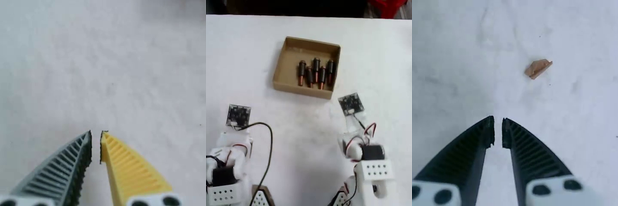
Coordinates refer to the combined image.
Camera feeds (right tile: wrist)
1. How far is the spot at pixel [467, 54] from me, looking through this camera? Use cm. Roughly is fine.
Estimated at 17 cm.
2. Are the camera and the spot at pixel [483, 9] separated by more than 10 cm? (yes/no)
yes
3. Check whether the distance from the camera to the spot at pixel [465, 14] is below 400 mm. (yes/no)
yes
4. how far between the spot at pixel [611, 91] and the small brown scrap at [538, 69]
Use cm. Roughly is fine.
The distance is about 7 cm.
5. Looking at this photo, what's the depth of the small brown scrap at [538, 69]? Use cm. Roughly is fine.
Depth: 17 cm.
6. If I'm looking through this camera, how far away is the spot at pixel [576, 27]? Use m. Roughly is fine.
The spot at pixel [576, 27] sits about 0.18 m away.
